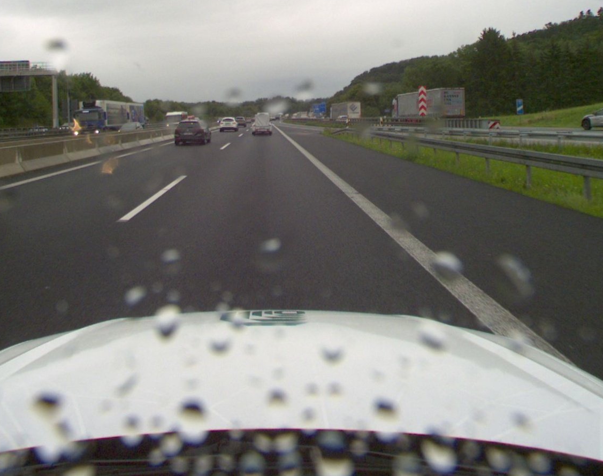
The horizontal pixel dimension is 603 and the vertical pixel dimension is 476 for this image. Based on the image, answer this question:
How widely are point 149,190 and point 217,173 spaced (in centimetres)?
336

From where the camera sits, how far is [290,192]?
10.6 metres

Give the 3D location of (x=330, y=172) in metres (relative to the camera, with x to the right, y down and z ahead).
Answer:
(0.77, -1.76, 14.25)

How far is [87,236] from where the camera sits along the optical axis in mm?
6810

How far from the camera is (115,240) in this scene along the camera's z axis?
6.51 m

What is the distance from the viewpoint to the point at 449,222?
25.4ft

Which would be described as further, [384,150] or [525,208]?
[384,150]

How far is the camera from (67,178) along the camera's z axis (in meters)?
13.2

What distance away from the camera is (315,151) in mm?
23140

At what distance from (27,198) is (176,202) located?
10.7 feet

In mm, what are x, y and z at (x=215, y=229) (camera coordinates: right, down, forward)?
(-1205, -122, 7233)

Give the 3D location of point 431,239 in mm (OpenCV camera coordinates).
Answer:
(1565, -15, 6725)

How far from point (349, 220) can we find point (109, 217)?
3.71 meters

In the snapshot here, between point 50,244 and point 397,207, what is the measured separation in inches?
213

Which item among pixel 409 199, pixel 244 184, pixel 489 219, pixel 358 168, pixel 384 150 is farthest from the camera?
pixel 384 150

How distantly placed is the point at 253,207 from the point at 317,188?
2.63 metres

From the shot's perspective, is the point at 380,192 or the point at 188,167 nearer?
the point at 380,192

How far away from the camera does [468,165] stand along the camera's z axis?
14318 millimetres

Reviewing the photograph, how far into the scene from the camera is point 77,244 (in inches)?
251

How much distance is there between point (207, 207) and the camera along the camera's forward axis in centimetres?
896

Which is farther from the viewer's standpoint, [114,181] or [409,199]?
[114,181]

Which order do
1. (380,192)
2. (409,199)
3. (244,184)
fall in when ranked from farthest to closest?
1. (244,184)
2. (380,192)
3. (409,199)

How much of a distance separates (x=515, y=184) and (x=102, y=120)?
147 feet
